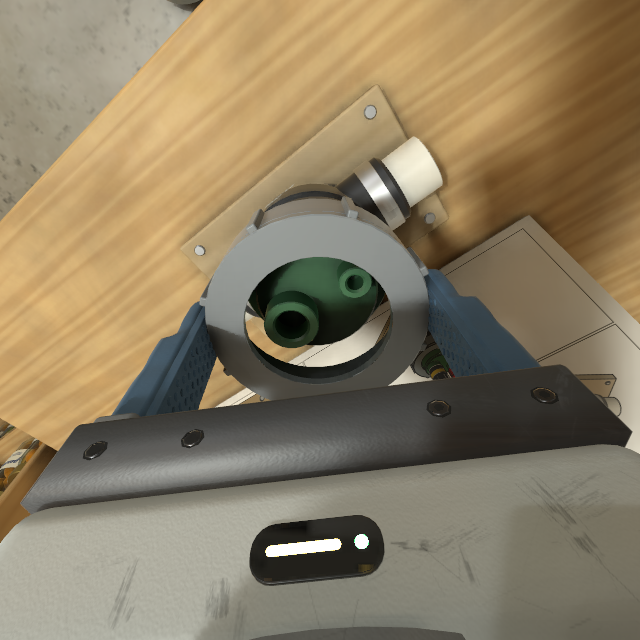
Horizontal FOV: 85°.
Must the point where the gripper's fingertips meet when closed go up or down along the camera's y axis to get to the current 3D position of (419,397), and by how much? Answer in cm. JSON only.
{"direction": "down", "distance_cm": 2.4}

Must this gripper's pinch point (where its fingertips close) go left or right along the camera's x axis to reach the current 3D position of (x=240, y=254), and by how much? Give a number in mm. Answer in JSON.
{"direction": "left", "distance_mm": 28}

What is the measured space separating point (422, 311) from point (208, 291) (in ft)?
0.285

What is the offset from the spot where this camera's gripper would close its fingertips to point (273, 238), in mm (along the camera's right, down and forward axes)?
(-16, -22, -37)

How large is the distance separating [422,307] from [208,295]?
0.284ft

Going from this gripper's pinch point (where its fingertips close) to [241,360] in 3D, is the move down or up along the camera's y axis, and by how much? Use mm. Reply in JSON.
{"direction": "down", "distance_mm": 25}

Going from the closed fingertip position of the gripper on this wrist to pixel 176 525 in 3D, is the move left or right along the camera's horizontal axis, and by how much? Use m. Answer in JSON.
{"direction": "left", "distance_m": 0.022}

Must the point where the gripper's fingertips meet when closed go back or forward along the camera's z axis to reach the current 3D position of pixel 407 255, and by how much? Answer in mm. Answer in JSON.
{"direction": "back", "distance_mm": 32}

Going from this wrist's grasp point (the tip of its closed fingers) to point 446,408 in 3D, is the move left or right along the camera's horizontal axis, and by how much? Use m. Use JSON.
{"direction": "right", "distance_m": 0.026}

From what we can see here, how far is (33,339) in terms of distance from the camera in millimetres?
301

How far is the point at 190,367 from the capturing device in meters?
0.125

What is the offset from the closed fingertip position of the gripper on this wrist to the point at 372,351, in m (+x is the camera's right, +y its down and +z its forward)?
(0.029, 0.024, 0.017)

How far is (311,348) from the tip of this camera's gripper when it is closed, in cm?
15.0

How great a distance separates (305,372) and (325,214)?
3.52 inches

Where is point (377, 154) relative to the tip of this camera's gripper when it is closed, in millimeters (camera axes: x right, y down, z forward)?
(38, -99, 62)

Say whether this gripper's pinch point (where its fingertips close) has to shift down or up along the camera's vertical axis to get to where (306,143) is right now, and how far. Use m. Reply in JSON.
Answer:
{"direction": "up", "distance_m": 0.104}

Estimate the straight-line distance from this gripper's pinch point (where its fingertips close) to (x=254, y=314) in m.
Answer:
0.086

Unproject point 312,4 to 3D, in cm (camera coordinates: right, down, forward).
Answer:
(-0.4, -17.7, 19.6)

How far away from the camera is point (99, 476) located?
0.219 feet

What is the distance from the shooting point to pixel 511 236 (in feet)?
0.842
